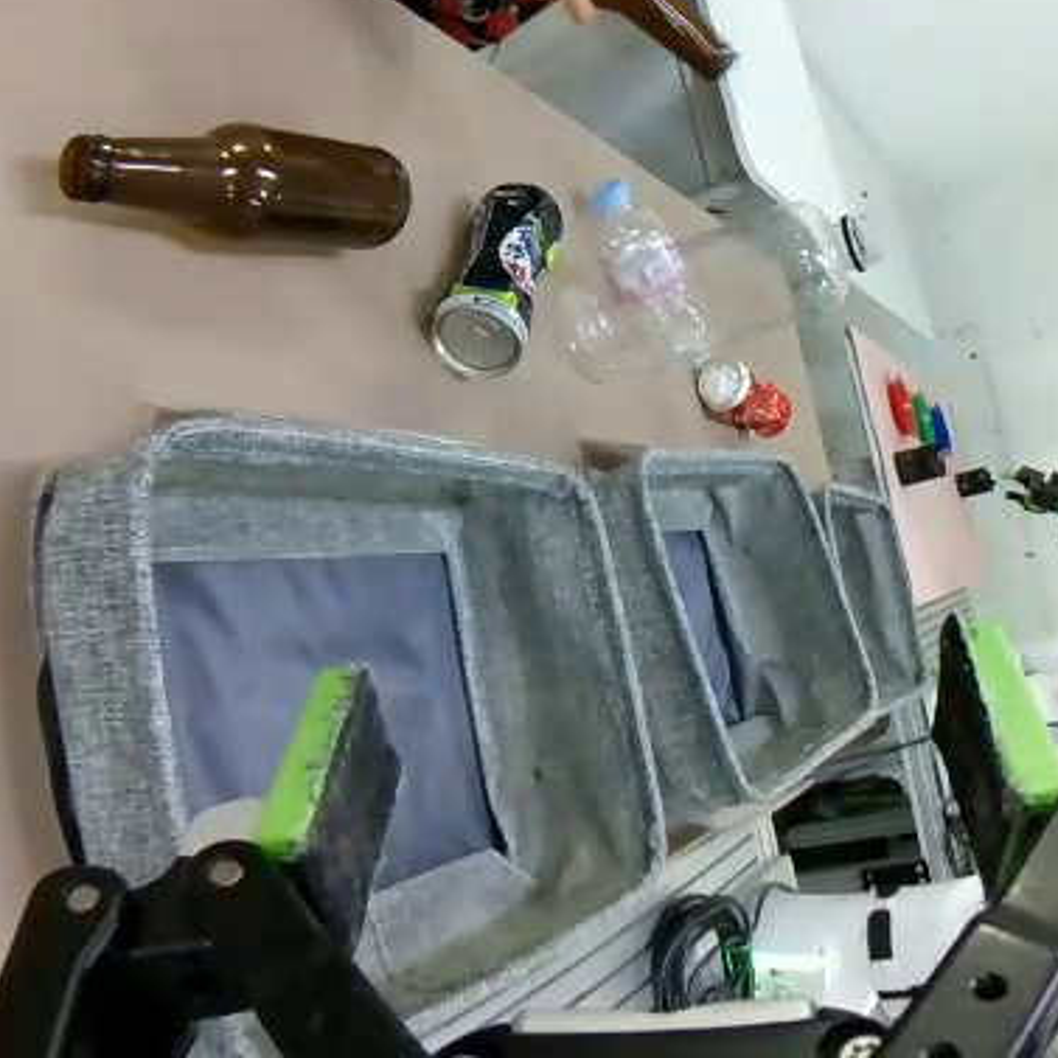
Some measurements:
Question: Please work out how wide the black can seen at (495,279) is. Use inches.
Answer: approximately 1.9 inches

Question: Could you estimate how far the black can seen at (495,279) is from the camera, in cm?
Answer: approximately 58.2 centimeters

